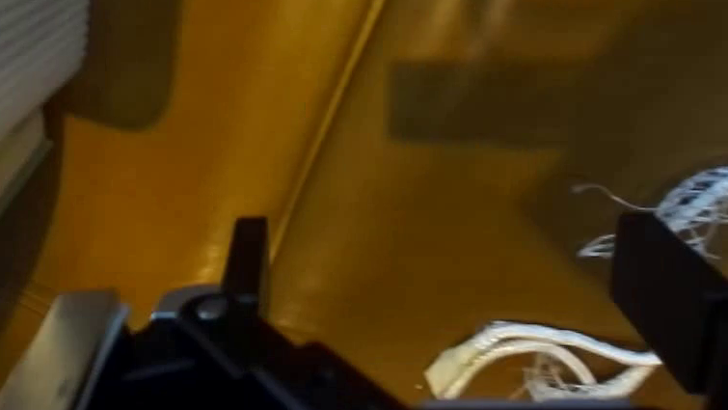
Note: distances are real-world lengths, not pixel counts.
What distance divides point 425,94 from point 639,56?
0.083 m

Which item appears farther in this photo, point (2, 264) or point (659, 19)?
point (2, 264)

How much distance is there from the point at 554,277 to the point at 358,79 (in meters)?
0.125

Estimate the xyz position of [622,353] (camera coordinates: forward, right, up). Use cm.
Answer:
(33.4, 11.7, -6.7)

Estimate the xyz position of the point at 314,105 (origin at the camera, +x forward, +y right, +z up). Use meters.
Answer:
(0.302, -0.021, 0.043)

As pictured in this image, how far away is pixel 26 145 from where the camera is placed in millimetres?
320

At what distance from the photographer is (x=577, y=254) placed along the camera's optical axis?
31.7 cm

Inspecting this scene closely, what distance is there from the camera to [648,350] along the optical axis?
333 mm

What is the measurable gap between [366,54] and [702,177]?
0.475 feet

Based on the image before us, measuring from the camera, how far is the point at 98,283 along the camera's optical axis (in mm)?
343

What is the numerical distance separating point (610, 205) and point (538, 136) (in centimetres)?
4.4

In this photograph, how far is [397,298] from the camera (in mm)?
337

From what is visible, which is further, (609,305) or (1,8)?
(609,305)

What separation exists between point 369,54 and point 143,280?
15.7 cm

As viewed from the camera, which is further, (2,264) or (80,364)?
(2,264)

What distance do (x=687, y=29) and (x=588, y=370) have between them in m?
0.160

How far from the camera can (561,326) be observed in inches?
13.15

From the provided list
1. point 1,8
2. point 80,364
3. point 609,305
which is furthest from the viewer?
point 609,305

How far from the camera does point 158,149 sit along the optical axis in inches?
12.60

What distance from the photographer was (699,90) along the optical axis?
28.0 cm

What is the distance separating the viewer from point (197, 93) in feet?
1.005

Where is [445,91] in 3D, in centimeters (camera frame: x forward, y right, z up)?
(29.3, 3.4, 4.7)

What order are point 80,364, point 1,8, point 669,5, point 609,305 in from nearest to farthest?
point 80,364 → point 1,8 → point 669,5 → point 609,305
